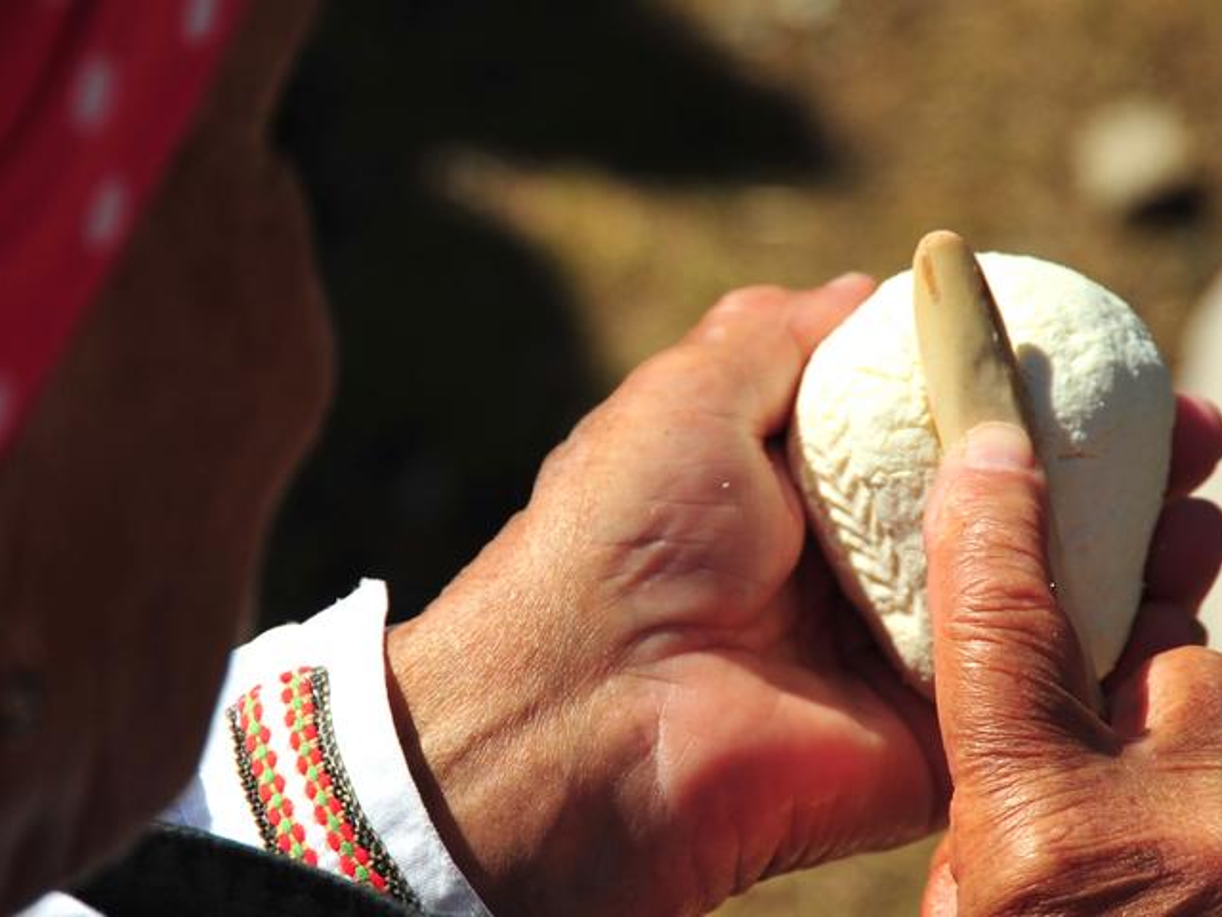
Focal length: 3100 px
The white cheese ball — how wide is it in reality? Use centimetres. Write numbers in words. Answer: Eight centimetres.
